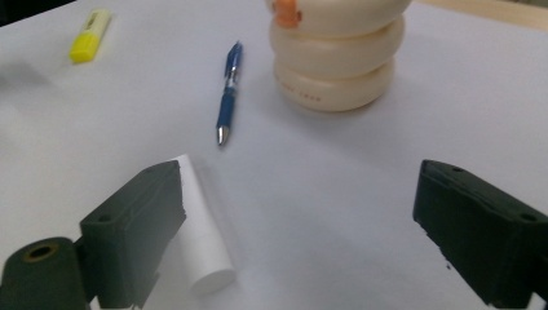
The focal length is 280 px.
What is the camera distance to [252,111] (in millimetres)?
244

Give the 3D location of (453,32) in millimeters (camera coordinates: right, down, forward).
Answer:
(186, -127, 287)

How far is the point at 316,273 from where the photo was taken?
15.6 centimetres

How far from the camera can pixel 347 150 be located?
207mm

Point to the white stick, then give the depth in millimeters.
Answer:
(208, 238), 160 millimeters

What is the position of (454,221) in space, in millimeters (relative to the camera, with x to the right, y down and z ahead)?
(50, 18, 77)

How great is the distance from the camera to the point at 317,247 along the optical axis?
0.165 m

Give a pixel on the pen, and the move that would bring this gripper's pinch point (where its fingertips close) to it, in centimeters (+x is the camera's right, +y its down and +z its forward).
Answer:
(229, 94), offset (-4.7, -6.2, 13.6)

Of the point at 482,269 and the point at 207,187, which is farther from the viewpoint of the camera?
the point at 207,187

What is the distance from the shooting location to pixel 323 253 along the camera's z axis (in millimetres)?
163

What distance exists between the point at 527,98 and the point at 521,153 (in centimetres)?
6.1

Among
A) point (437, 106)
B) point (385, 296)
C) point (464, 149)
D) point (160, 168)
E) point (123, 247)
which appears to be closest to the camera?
point (123, 247)

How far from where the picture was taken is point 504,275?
0.063 m

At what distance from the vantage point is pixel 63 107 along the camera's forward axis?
0.277 meters

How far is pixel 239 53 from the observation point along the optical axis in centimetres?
29.1

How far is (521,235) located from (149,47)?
37.1 cm

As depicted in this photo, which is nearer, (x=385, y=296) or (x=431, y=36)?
(x=385, y=296)

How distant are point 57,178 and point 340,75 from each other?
233mm

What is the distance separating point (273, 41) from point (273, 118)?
6.0 centimetres
